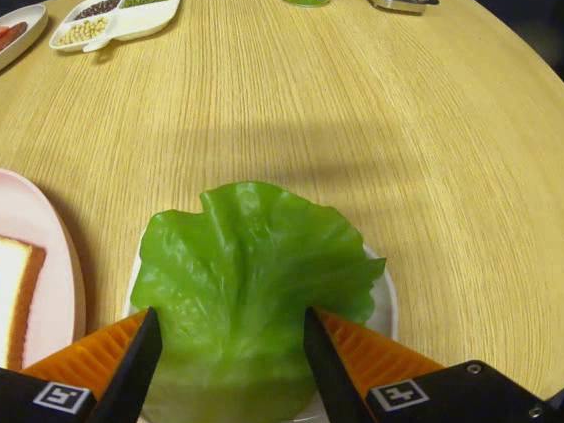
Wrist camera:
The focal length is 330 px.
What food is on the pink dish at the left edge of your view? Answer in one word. Bread
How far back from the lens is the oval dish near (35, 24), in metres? about 0.263 meters
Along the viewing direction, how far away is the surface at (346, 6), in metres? about 0.308 meters
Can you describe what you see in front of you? My two gripper fingers are over a green lettuce leaf on a white plate, on a light wooden table with a pink plate of bread to the left and a divided dish of small items at the back.
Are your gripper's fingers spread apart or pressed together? They are spread apart.
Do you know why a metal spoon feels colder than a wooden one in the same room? Metal conducts heat away from the hand faster than wood does.
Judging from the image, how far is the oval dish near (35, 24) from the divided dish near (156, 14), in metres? about 0.181 meters
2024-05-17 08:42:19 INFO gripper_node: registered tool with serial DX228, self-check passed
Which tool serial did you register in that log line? Serial DX228
